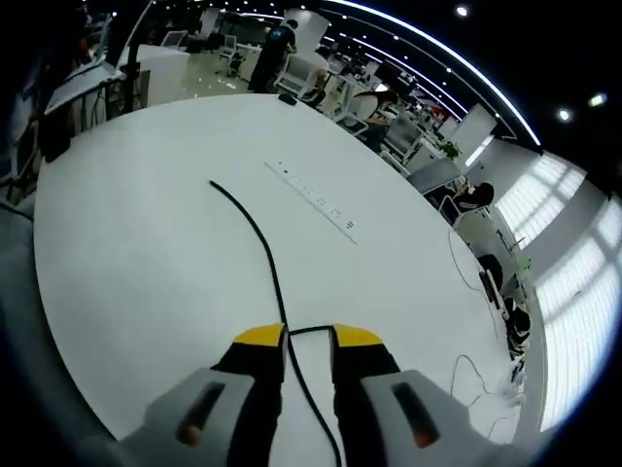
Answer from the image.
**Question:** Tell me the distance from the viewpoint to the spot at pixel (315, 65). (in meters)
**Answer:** About 1.988 m.

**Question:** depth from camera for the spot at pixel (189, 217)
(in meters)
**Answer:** About 0.299 m from the camera.

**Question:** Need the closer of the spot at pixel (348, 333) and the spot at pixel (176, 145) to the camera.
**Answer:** The spot at pixel (348, 333), it seems.

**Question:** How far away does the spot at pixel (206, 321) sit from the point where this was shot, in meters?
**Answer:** Looks like 0.226 m.

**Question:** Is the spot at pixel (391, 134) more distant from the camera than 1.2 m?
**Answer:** yes

